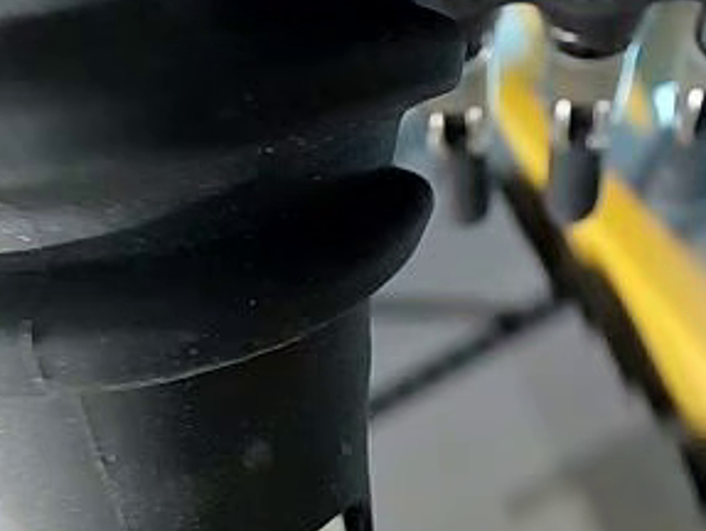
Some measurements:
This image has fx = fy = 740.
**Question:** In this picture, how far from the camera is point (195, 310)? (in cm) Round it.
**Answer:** 6 cm

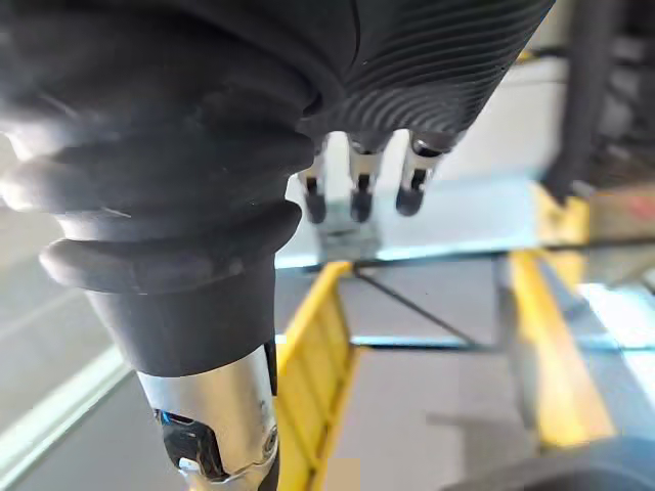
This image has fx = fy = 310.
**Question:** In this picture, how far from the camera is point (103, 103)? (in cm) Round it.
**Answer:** 5 cm

